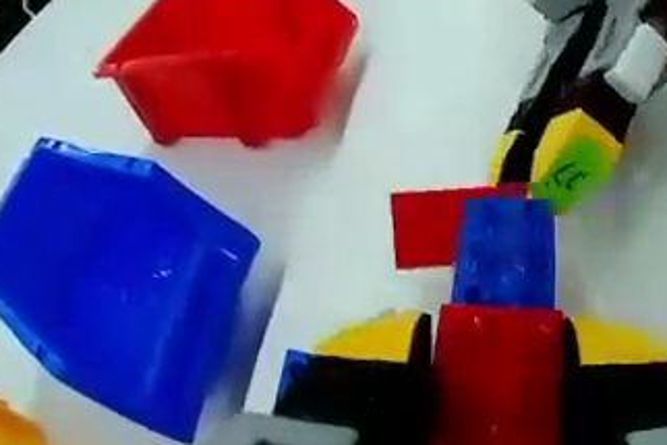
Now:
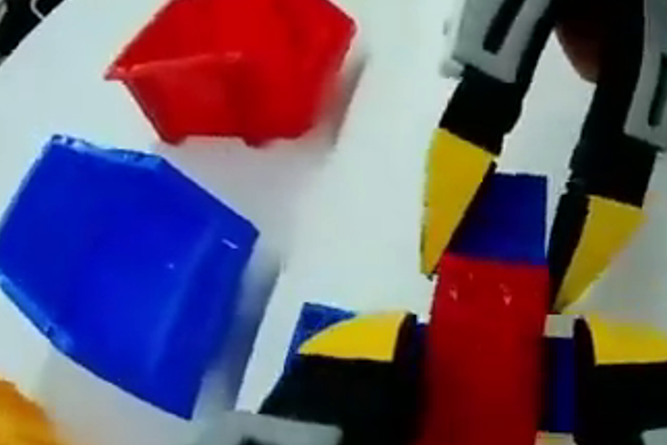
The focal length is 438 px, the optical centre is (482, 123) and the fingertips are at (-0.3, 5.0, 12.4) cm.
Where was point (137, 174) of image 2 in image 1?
[128, 180]
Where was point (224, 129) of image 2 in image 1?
[220, 129]
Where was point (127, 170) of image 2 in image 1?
[117, 176]
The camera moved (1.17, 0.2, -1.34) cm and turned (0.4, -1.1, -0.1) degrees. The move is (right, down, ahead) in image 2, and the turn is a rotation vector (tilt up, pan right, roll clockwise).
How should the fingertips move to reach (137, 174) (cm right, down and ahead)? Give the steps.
Same point in image 1: (128, 180)
Lens distortion: too large to triangulate
Depth by eye ≈ 17.7 cm
Right of the camera ≈ -18.2 cm
Down from the camera ≈ 2.7 cm
From the fingertips = (right, down, depth) - fingertips = (-18.2, 2.7, 17.7) - (-0.3, 5.0, 12.4) = (-17.9, -2.3, 5.3) cm
Between the fingers? no
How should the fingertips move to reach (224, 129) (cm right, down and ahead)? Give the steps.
Same point in image 1: (220, 129)
Lens distortion: too large to triangulate
Depth by eye ≈ 28.6 cm
Right of the camera ≈ -19.2 cm
Down from the camera ≈ 0.5 cm
From the fingertips = (right, down, depth) - fingertips = (-19.2, 0.5, 28.6) - (-0.3, 5.0, 12.4) = (-18.9, -4.5, 16.2) cm
Between the fingers? no
